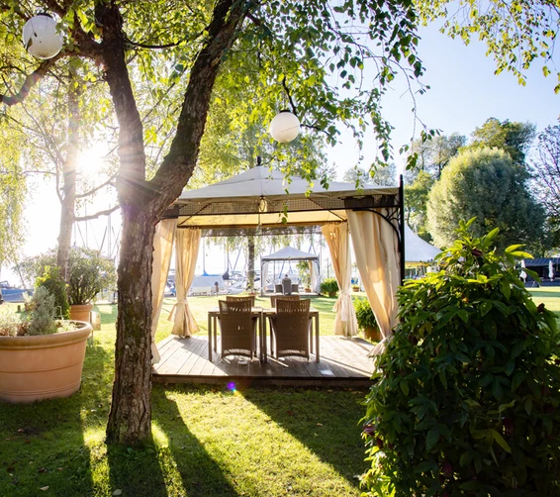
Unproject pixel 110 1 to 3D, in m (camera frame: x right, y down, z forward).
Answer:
(-1.32, -1.92, 3.13)

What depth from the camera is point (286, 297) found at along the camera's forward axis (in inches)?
228

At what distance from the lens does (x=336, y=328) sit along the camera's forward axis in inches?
331

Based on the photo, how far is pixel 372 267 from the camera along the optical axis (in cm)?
577

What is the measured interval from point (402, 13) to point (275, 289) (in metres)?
7.52

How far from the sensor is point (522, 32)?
3715 millimetres

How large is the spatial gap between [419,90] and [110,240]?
22095 millimetres

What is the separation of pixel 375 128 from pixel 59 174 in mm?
7571

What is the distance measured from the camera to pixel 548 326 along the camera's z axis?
4.73ft

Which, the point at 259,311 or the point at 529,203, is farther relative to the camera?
the point at 529,203

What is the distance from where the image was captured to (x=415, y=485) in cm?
141

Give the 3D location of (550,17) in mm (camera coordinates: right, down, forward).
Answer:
(2223, -1898, 3504)

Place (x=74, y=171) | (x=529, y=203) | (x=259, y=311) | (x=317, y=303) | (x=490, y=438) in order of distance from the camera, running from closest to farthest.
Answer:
1. (x=490, y=438)
2. (x=259, y=311)
3. (x=74, y=171)
4. (x=317, y=303)
5. (x=529, y=203)

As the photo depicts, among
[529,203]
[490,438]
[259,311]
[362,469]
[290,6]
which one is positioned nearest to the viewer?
[490,438]

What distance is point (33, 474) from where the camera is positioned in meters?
2.82

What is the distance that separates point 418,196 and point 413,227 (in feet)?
12.1

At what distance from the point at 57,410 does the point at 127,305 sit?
2.08m

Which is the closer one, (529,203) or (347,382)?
(347,382)

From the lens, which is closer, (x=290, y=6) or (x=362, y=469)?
(x=290, y=6)

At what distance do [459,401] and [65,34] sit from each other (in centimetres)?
313

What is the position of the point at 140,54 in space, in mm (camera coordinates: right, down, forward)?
(-1403, -1925, 4012)

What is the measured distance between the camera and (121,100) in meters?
3.34

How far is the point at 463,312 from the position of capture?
54.1 inches
